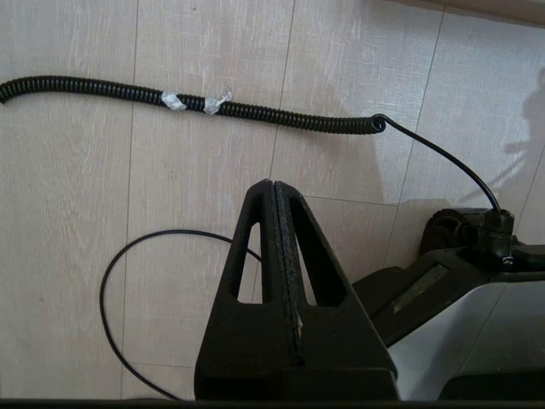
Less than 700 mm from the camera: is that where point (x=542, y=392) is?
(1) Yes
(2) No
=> 1
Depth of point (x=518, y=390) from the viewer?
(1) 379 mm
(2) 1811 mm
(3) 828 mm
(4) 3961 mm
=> 1
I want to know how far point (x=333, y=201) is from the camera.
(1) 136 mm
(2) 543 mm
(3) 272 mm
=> 2
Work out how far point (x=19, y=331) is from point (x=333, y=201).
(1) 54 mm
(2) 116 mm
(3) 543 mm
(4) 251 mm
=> 3
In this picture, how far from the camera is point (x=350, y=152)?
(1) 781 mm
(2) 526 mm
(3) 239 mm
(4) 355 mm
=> 2
